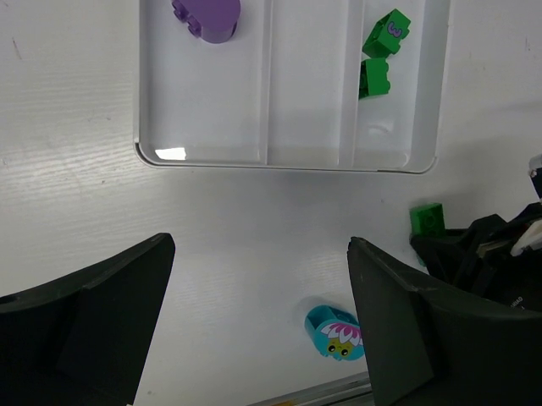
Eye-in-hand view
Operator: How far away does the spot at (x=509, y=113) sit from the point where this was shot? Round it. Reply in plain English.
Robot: The photo places the spot at (x=509, y=113) at a depth of 14 in.
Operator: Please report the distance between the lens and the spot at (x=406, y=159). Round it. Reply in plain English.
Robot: The spot at (x=406, y=159) appears at a camera distance of 14 in.
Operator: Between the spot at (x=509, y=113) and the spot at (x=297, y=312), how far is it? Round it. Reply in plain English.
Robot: Going straight from the spot at (x=297, y=312) to the spot at (x=509, y=113) covers 13 in.
